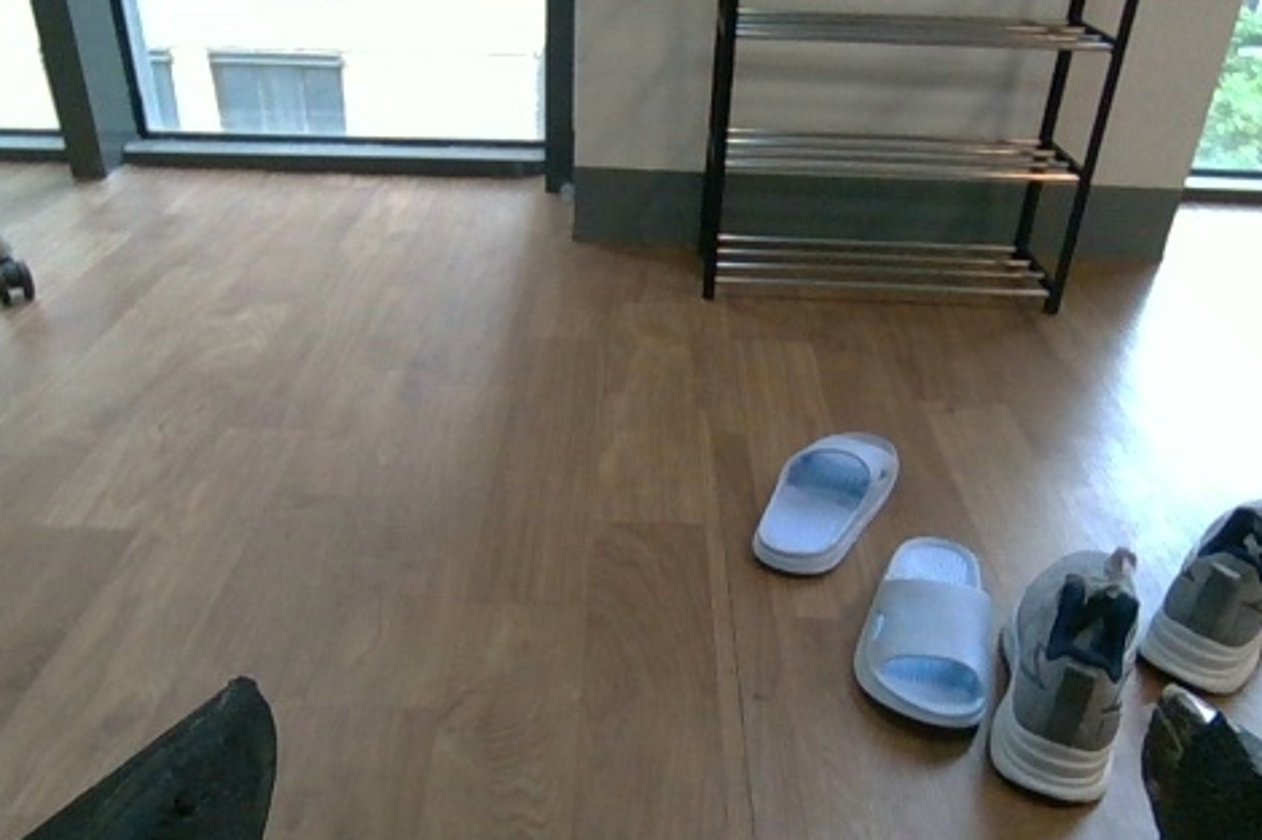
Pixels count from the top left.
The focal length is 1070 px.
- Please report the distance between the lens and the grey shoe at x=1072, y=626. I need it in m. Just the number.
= 0.707
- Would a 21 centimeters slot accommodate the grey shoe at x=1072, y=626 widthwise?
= Yes
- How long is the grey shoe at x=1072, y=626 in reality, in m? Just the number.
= 0.168
